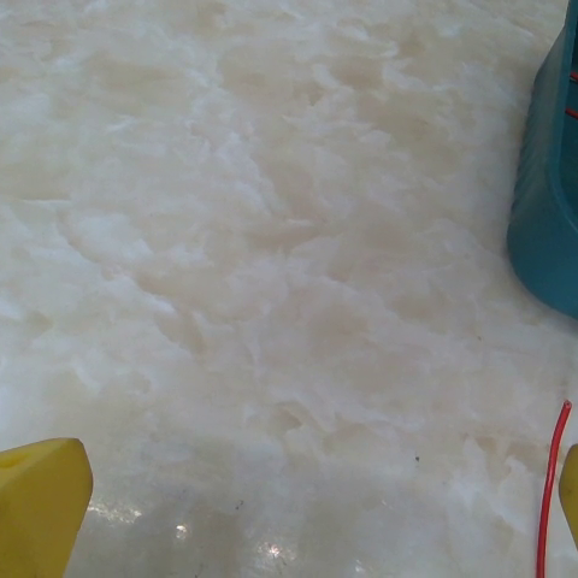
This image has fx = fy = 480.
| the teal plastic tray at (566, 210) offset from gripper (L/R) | Right: 0.108 meters |
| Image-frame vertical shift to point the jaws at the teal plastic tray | Up |
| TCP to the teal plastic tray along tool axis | 0.138 meters |
